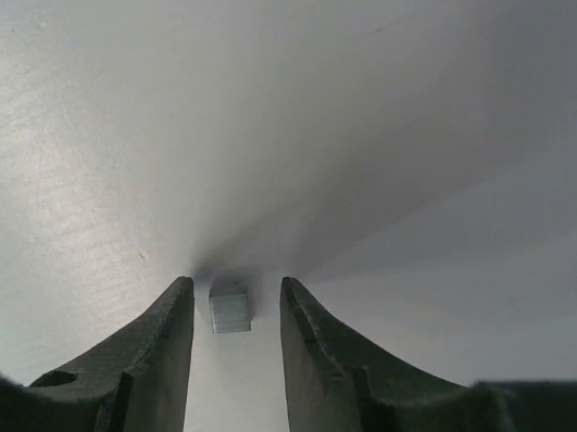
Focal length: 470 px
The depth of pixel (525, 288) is 16.6 cm.
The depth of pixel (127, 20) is 12.5 cm.
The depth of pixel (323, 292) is 15.8 cm.
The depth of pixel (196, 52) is 12.9 cm.
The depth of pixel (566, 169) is 15.4 cm.
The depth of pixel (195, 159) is 13.8 cm.
